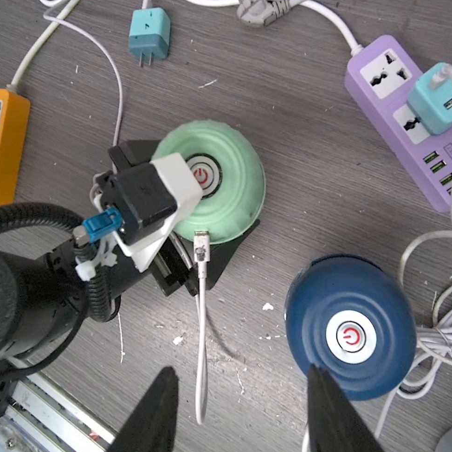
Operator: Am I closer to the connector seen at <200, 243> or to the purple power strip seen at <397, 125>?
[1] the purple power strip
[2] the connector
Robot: 2
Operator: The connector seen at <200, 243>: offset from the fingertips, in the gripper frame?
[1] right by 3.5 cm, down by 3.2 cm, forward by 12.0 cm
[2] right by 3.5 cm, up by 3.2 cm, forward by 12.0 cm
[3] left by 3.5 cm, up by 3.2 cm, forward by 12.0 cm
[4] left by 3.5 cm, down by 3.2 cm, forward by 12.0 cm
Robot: 4
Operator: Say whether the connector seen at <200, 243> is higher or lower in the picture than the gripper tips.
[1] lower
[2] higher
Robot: 2
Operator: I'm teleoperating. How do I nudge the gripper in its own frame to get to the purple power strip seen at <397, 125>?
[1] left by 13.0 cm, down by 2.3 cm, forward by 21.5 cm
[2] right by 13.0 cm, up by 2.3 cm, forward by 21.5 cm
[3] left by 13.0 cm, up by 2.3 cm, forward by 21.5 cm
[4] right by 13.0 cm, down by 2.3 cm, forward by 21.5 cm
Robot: 2
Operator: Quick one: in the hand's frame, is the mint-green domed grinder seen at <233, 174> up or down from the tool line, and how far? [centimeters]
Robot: up by 0.9 cm
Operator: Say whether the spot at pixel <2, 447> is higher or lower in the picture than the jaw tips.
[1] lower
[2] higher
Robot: 1
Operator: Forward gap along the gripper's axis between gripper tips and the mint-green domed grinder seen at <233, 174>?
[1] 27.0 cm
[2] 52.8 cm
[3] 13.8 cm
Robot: 3
